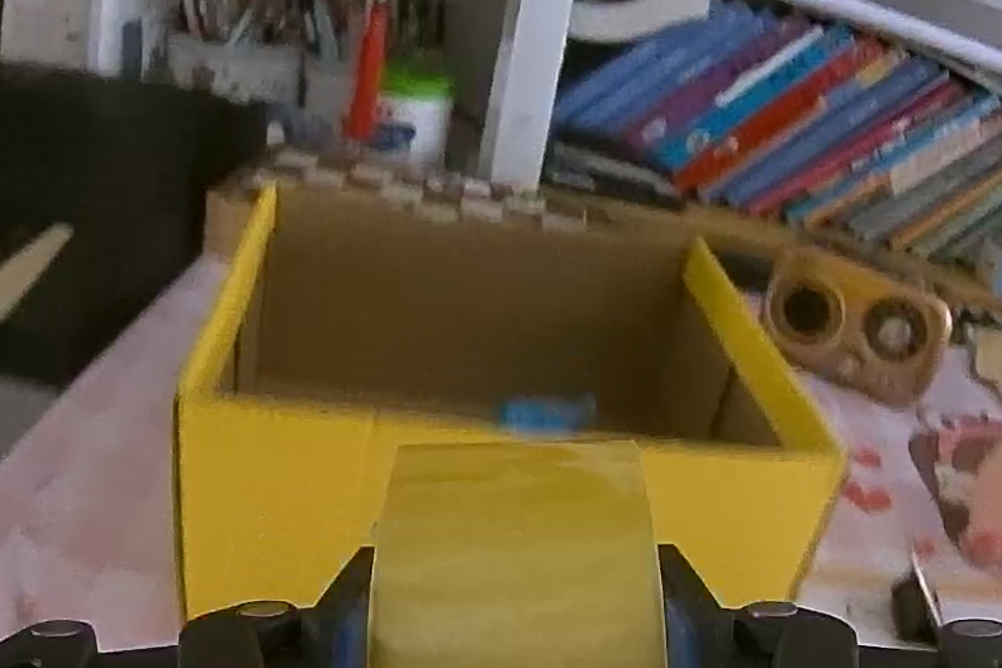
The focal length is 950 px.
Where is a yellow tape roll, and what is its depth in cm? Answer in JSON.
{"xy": [518, 605], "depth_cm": 11.5}
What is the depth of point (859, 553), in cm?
47.7
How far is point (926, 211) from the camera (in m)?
0.83
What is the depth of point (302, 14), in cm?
88.6
